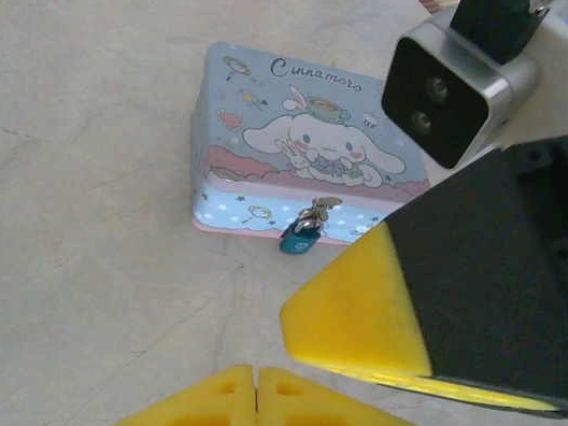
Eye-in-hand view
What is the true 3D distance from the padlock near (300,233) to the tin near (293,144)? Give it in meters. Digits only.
0.07

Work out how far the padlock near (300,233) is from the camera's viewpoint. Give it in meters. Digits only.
0.32

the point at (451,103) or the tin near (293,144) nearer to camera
point at (451,103)

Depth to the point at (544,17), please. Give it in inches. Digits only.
5

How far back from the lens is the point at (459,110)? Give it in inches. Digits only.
6

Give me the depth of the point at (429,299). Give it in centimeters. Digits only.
9

